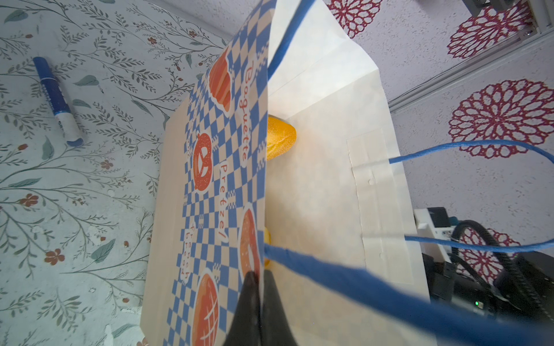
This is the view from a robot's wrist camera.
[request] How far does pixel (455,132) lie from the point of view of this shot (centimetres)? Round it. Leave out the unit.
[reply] 62
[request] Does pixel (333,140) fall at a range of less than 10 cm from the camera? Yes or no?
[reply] no
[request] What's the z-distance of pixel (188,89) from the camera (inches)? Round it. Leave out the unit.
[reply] 16
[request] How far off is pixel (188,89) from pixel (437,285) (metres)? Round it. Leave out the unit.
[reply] 0.51
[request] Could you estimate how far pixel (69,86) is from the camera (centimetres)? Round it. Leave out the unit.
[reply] 30
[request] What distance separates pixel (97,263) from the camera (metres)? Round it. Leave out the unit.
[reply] 0.27
